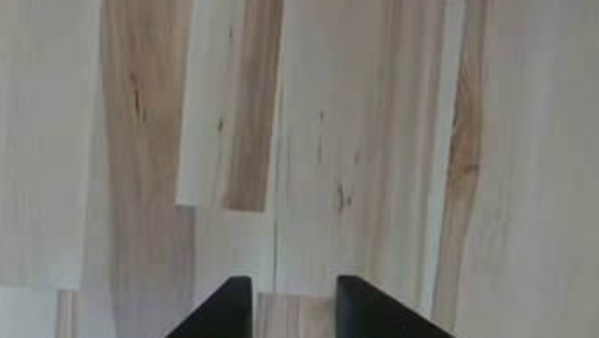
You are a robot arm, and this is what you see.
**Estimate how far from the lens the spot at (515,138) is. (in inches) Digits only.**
11.6

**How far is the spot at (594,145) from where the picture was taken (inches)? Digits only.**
11.7

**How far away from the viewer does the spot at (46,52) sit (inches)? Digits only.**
10.8

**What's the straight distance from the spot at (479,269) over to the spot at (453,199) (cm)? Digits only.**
3.8

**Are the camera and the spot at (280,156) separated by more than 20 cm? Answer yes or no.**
Yes.

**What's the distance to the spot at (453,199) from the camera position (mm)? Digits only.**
292

